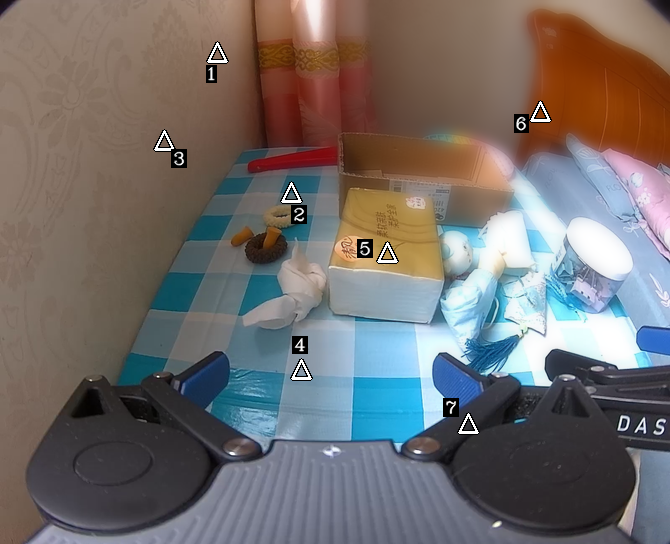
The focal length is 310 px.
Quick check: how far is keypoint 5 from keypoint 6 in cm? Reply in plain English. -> About 110.1 cm.
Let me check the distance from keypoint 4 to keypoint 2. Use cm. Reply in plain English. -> roughly 28.6 cm
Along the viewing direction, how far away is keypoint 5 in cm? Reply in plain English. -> 25.7 cm or so.
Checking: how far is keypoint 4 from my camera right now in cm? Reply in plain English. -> I'd estimate 25.1 cm.
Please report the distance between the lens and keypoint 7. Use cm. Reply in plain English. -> About 6.6 cm.
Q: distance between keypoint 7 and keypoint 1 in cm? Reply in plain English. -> About 55.7 cm apart.
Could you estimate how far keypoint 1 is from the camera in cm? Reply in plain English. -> The camera is 38.0 cm from keypoint 1.
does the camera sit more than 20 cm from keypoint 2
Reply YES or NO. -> YES
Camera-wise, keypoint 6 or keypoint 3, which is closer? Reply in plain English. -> Keypoint 3 is closer.
